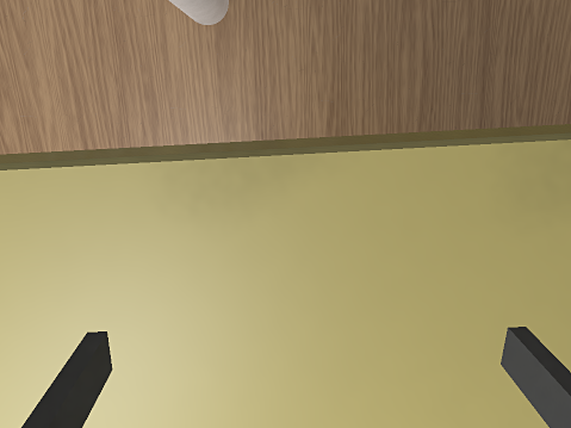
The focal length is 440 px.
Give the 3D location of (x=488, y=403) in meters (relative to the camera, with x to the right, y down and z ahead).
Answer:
(0.083, 0.077, 0.178)

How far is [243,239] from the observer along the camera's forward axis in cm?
15.4

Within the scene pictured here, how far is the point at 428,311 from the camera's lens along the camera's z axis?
0.165m

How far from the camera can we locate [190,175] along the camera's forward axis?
146mm

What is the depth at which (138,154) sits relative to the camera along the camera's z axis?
0.491ft

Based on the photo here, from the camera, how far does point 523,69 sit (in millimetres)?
939

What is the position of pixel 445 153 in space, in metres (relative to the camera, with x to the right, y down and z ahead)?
(0.054, -0.021, 0.147)

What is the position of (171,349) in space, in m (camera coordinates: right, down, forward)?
(-0.043, 0.052, 0.166)

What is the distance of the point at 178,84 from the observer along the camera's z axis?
92.4 centimetres

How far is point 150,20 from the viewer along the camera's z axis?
88.6 centimetres

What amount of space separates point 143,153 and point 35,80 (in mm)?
933

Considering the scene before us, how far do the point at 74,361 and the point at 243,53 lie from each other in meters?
0.893

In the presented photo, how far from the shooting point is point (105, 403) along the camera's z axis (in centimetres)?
17.2

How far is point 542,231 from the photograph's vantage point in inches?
6.17
